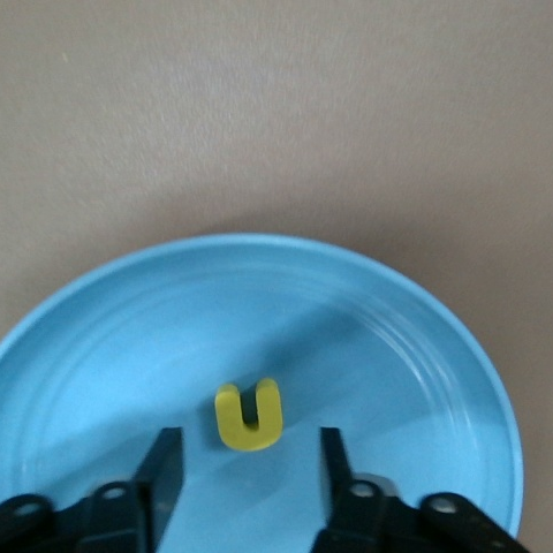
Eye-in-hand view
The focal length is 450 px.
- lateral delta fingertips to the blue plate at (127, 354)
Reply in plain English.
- About 43 mm left.
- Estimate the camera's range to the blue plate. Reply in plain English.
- Its depth is about 159 mm.
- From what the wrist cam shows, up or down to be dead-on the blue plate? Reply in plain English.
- Move up in the image.
